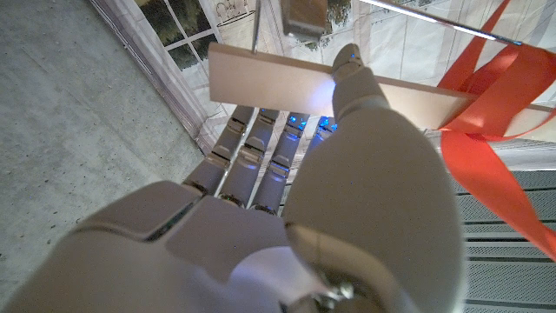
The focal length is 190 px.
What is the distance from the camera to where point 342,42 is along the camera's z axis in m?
0.48

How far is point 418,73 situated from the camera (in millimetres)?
503

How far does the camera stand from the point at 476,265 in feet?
3.51

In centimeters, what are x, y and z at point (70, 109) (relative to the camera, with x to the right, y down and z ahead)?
(-52.5, -12.3, 48.1)

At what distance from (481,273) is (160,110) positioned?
5.706ft

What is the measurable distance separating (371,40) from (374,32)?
0.02m

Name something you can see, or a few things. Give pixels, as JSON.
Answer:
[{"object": "flat wooden bar", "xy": [278, 82]}]

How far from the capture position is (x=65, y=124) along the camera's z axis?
18.48 inches

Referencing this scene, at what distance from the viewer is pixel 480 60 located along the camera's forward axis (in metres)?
0.46

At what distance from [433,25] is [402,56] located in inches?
2.84

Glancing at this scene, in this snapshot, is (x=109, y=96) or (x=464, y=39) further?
(x=109, y=96)

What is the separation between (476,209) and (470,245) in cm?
20.9

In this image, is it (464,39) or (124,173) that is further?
(124,173)

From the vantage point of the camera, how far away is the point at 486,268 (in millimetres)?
1054

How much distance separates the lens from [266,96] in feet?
0.41

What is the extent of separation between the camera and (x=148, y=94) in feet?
2.26

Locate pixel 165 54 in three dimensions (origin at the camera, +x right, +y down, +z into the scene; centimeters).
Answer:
(-34.5, -29.9, 57.5)

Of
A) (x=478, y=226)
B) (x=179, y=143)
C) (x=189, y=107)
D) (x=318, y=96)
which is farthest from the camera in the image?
(x=478, y=226)
